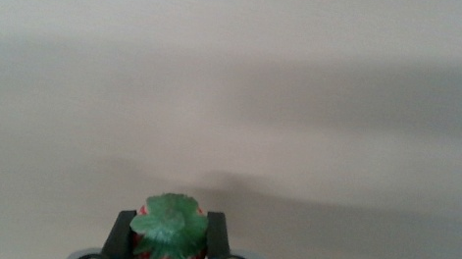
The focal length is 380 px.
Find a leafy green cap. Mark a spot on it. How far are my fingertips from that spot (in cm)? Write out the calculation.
Where the fingertips would meet: at (173, 234), depth ≈ 16.4 cm
Leafy green cap: at (171, 250), depth ≈ 13.1 cm
Forward = object depth - fingertip depth = 13.1 - 16.4 = -3.3 cm
Right of the fingertips ≈ 0.1 cm
Down from the fingertips ≈ -0.6 cm
Straight-line distance = sqrt(forward^2 + right^2 + down^2) = sqrt((-3.3)^2 + 0.1^2 + (-0.6)^2) = 3.4 cm
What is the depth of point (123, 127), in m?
0.20
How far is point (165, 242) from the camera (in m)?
0.13
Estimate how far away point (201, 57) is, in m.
0.18
